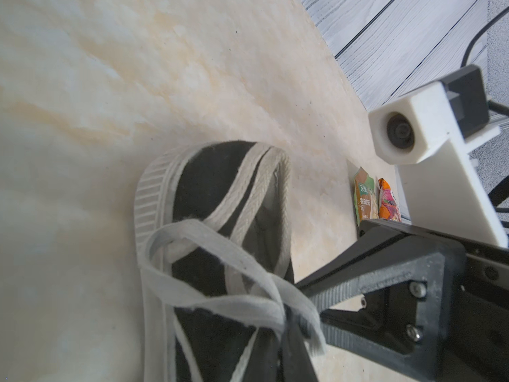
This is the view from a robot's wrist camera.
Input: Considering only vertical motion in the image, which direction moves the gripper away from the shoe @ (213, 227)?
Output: down
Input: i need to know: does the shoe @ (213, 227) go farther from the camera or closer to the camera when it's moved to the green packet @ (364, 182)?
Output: farther
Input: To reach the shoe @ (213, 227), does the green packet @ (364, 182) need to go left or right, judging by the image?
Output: left
